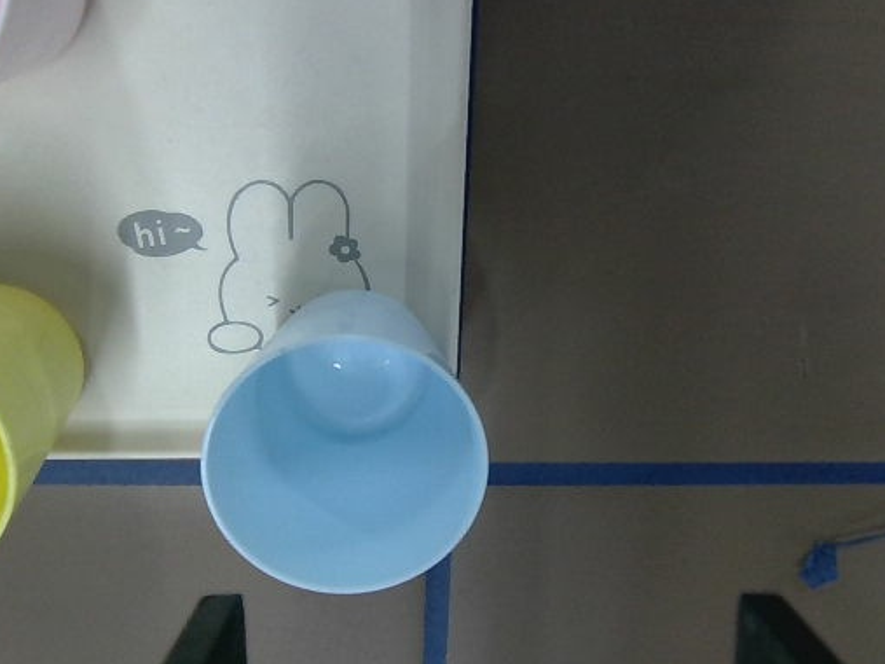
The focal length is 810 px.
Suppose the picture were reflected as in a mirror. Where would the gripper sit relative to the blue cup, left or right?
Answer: Left
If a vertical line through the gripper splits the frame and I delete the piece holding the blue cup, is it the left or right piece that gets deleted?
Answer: Left
